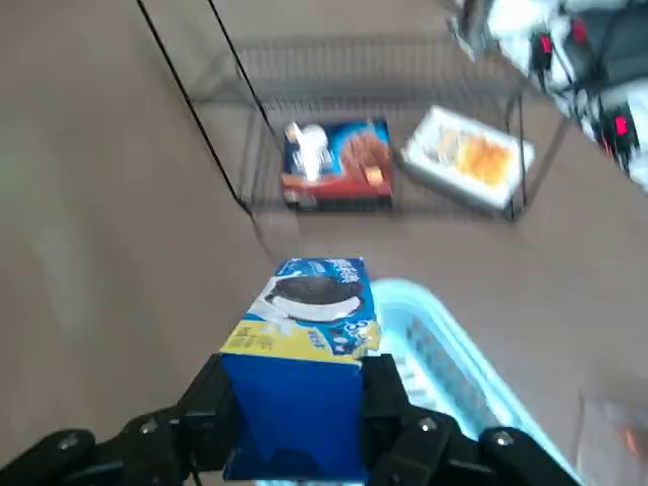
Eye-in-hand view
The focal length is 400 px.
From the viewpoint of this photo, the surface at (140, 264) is 25.1 inches away.
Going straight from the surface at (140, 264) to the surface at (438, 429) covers 24.8 inches.
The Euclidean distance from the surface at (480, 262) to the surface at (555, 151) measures 8.3 inches.
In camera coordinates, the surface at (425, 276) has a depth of 22.2 inches.
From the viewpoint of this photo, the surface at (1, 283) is 26.1 inches away.
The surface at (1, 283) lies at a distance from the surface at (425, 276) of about 27.4 inches.
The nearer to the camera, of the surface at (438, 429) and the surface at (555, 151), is the surface at (438, 429).
